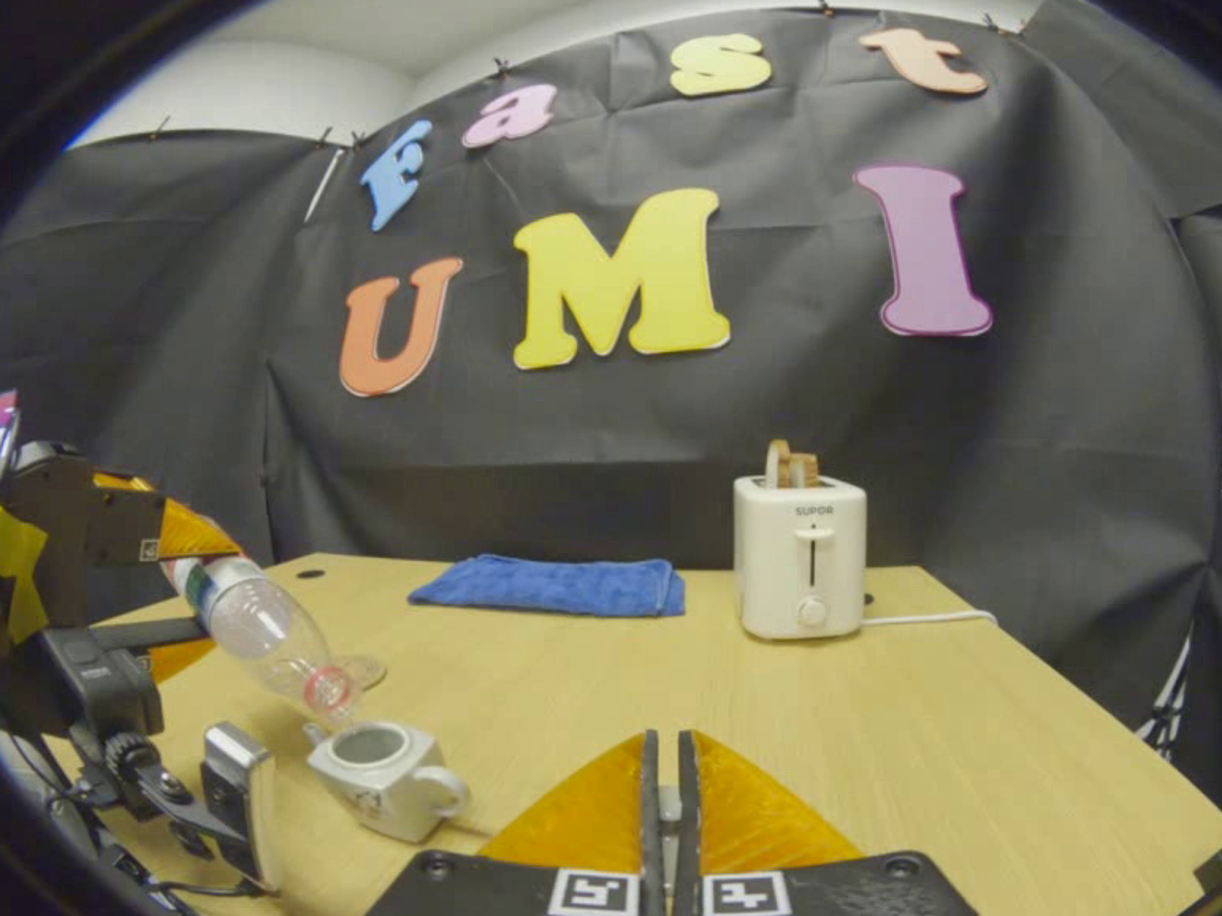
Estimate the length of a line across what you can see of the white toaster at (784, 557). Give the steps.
True size ≈ 12.7 cm
Opposite edges: (734, 557), (864, 557)
Size in the image = 864 - 734 = 130 px
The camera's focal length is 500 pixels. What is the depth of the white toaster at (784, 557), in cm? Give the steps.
Distance = focal length × true size / size in the image = 500 × 12.7 / 130 = 48.8 cm
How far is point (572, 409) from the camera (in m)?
0.75
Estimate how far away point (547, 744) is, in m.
0.30
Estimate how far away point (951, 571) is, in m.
0.63
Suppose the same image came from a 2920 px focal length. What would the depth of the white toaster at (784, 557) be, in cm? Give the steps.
Distance = focal length × true size / size in the image = 2920 × 12.7 / 130 = 285.3 cm
